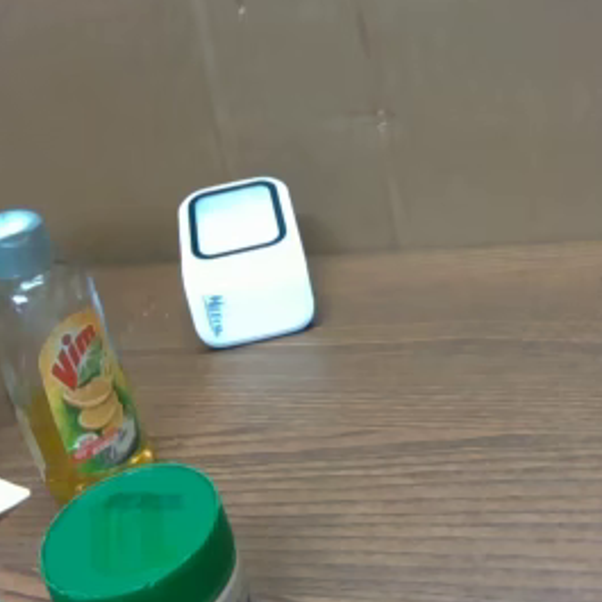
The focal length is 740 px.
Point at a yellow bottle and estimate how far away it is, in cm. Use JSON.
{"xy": [64, 380], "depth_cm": 37.1}
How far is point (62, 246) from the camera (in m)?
0.772
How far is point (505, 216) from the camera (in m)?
0.614
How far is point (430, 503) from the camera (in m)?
0.365
